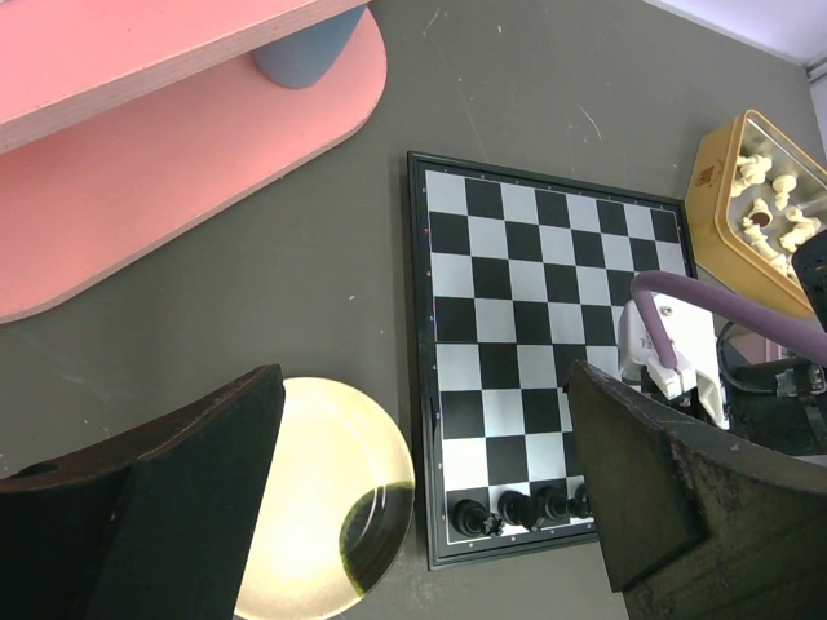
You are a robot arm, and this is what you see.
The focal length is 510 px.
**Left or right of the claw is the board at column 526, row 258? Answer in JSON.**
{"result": "right"}

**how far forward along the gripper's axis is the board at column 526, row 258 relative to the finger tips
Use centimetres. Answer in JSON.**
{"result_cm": 23}

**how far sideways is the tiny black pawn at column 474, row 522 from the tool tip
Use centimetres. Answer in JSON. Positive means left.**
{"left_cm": -4}

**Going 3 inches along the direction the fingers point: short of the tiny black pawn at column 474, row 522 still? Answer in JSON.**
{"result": false}

